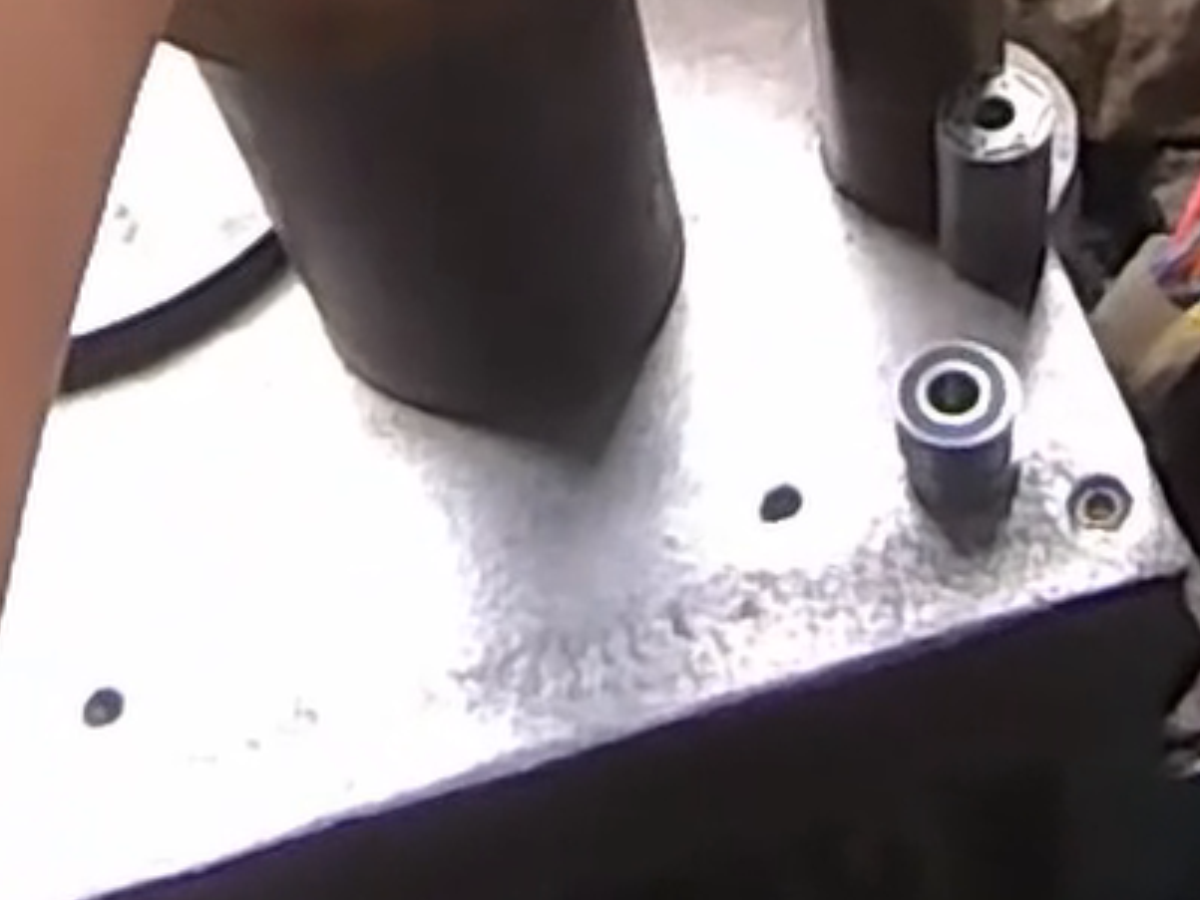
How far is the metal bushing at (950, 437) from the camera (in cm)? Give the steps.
Opposite edges: (955, 341), (955, 532)
Actual size ≈ 6.2 cm
Apparent size = 532 − 341 = 191 px
Focal length ≈ 2110 px
Depth = focal length × actual size ÷ apparent size = 2110 × 6.2 ÷ 191 = 68.5 cm
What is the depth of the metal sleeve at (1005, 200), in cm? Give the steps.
Opposite edges: (1003, 63), (989, 295)
Actual size ≈ 7.7 cm
Apparent size = √((1003 − 989)² + (295 − 63)²) = 232 px
Depth = focal length × actual size ÷ apparent size = 2110 × 7.7 ÷ 232 = 70.0 cm
